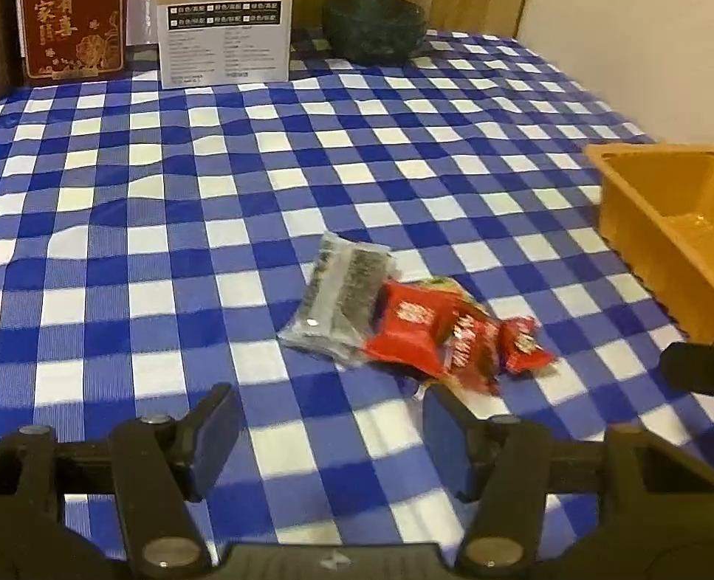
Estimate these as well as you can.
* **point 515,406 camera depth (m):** 0.295
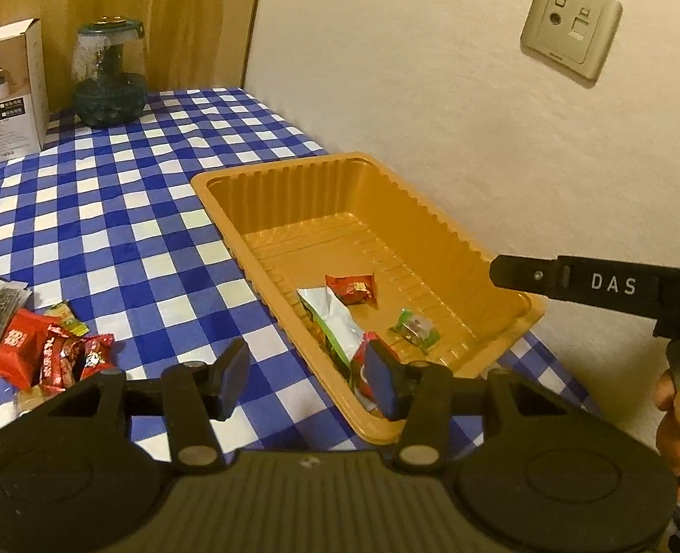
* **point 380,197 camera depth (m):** 0.413
